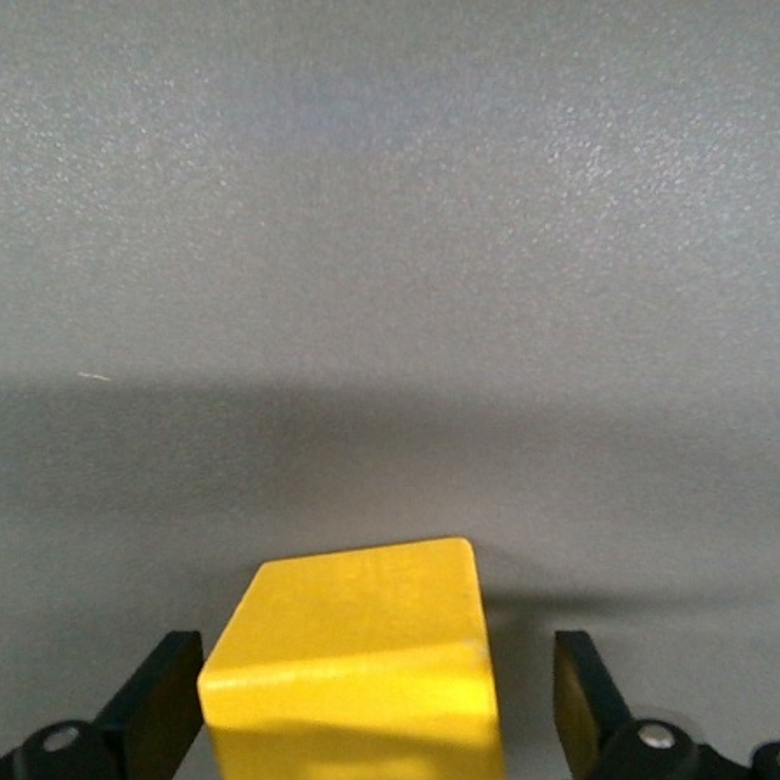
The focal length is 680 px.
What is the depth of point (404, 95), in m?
0.142
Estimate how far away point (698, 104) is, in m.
0.142
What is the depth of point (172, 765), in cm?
13.5
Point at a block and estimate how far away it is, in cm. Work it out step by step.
Pixel: (347, 695)
Edges: (206, 723), (492, 686)
Size in pixels = sqrt((492 - 206)^2 + (723 - 686)^2) = 288 px
Actual size ≈ 4.6 cm
Depth = focal length * actual size / size in pixels = 680 * 4.6 / 288 = 10.9 cm
